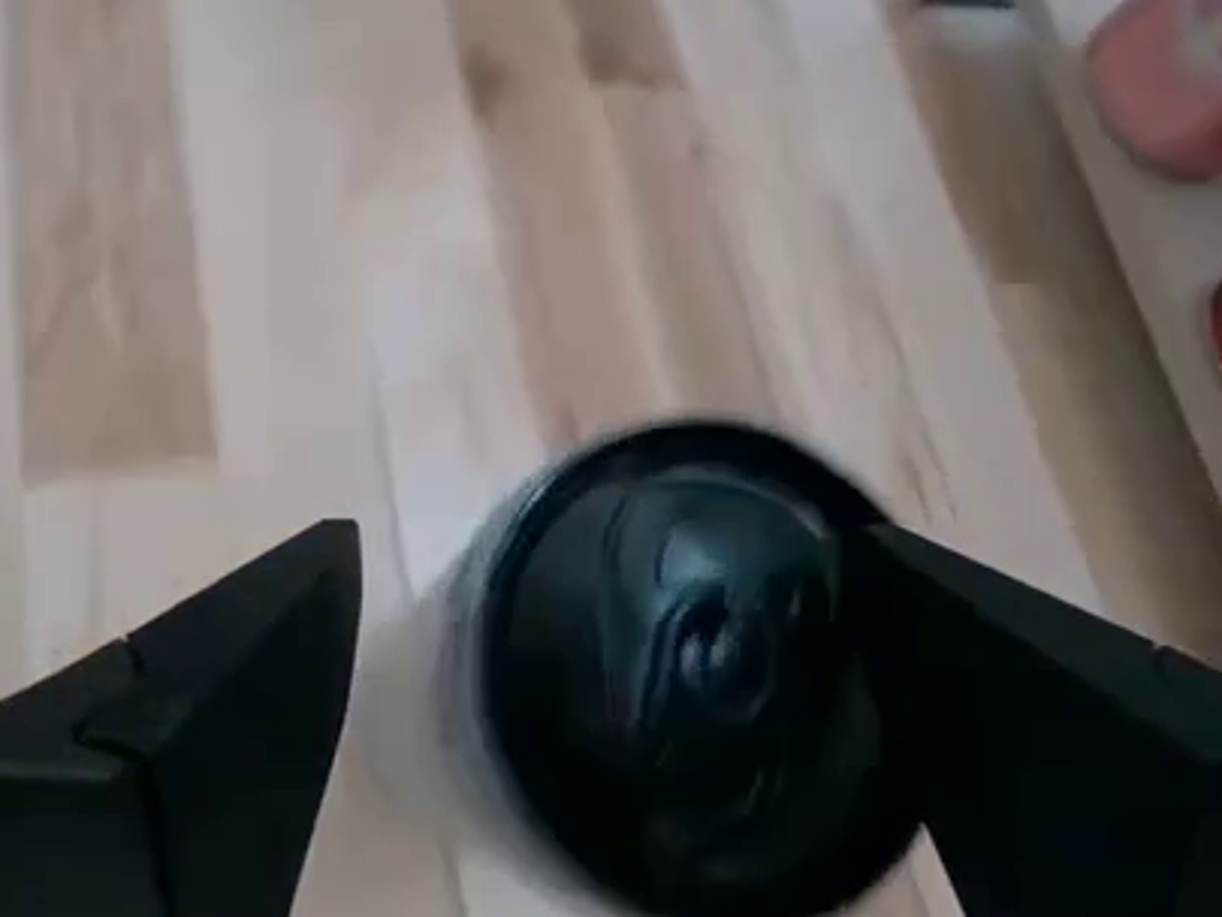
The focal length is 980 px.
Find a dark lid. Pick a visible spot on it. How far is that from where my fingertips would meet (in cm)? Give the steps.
Where the fingertips would meet: at (612, 565), depth: about 10.9 cm
Dark lid: at (677, 713), depth: about 9.8 cm
Forward = object depth - fingertip depth = 9.8 - 10.9 = -1.1 cm
Right of the fingertips: about 0.6 cm
Down from the fingertips: about 1.3 cm
Total distance = sqrt(forward^2 + right^2 + down^2) = sqrt((-1.1)^2 + 0.6^2 + 1.3^2) = 1.8 cm
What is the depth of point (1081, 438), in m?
0.335
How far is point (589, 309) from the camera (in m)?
0.302
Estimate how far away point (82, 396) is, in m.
0.255
